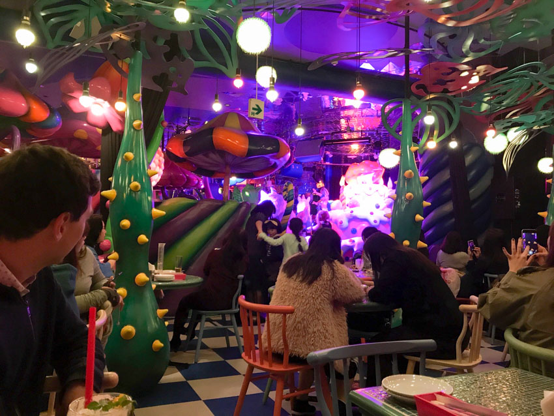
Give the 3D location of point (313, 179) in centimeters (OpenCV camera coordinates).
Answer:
(163, -127, 2022)

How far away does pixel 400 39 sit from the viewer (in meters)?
7.79

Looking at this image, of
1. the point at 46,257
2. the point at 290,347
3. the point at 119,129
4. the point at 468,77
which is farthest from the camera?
the point at 468,77

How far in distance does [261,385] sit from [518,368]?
251cm

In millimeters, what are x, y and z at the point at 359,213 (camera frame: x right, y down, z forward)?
(1567, 105, 8547)

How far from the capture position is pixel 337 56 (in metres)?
5.31

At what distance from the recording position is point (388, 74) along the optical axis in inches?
329

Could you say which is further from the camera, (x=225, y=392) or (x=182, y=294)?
(x=182, y=294)

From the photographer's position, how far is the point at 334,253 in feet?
10.4

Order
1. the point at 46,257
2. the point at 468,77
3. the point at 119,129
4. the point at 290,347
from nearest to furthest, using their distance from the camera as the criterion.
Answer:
the point at 46,257 → the point at 290,347 → the point at 119,129 → the point at 468,77

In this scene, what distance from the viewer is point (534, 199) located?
29.1ft

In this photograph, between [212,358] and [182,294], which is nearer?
[212,358]

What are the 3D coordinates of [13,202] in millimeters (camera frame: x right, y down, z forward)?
(-578, -12, 986)

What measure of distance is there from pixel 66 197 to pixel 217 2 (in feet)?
10.6

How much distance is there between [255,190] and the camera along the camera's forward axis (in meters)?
11.1

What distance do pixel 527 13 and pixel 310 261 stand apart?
3.47 m

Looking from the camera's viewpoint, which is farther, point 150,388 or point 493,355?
point 493,355

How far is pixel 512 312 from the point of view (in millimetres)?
1938

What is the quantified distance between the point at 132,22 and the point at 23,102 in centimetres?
194

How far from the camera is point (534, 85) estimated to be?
6.48m

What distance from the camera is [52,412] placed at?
78.4 inches

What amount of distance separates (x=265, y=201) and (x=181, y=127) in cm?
634

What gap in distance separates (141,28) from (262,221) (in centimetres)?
364
